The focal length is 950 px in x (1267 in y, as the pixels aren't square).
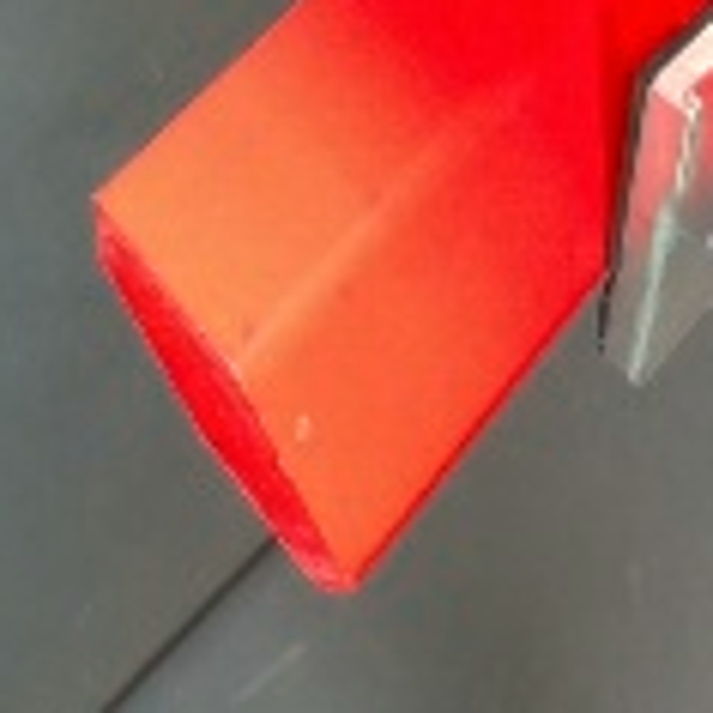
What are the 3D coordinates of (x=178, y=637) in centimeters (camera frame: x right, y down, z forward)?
(-5.8, 7.0, 31.9)

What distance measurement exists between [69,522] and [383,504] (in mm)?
204

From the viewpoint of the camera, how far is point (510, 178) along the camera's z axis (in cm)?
11.6

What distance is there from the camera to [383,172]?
11.0 cm

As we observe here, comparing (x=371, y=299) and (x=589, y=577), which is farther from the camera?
(x=589, y=577)

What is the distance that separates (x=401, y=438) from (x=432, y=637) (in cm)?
20.4

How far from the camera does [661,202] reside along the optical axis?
0.380ft

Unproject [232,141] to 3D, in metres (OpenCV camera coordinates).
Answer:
(-0.015, -0.019, 0.116)

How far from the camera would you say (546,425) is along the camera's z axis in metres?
0.339

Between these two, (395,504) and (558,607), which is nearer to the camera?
(395,504)

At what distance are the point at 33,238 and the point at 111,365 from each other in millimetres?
36

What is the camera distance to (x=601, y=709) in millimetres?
294

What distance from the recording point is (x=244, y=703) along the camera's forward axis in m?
0.312

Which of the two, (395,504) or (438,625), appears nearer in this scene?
(395,504)

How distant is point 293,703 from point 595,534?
11.0 cm

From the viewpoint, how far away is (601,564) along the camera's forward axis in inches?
12.35

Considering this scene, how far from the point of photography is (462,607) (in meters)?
0.315

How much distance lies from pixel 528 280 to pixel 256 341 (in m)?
0.040

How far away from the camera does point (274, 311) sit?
0.342 ft

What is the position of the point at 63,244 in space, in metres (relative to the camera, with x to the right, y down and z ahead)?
(-0.087, -0.025, 0.295)

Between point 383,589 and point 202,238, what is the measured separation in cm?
22.4
